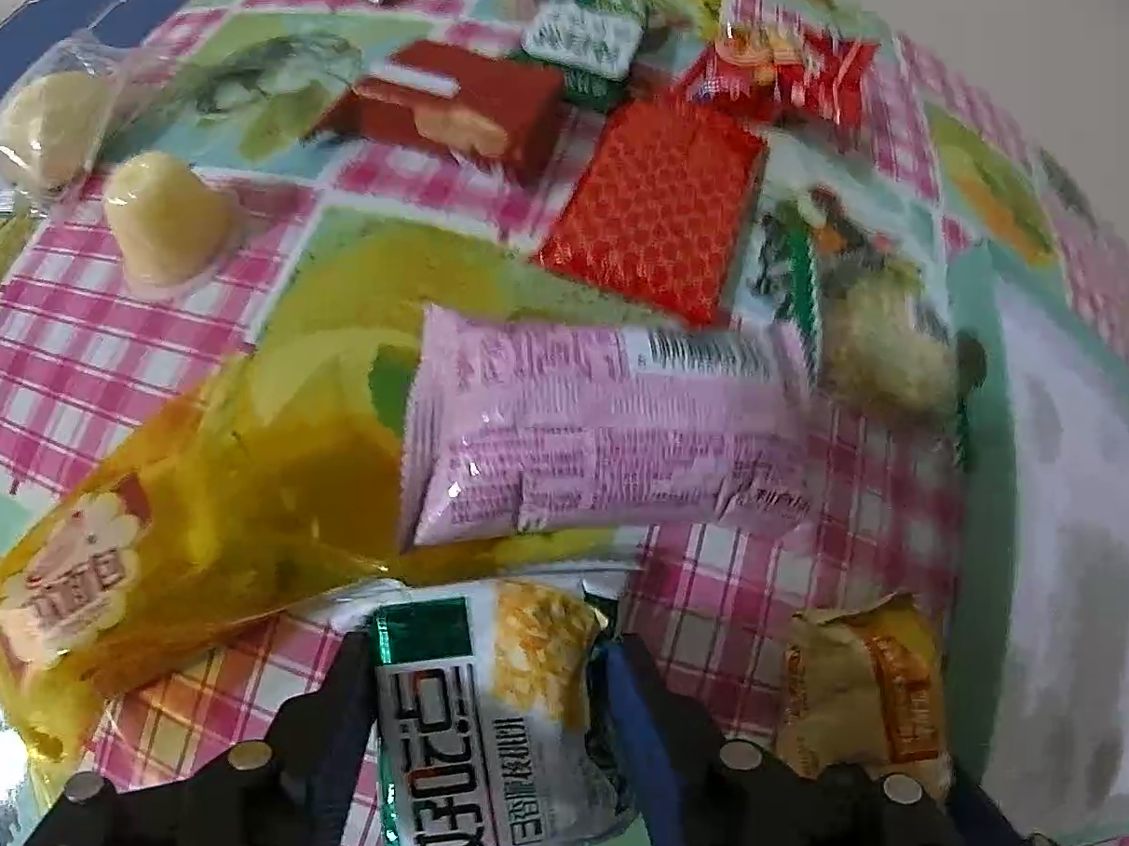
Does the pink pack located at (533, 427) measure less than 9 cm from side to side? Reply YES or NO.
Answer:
YES
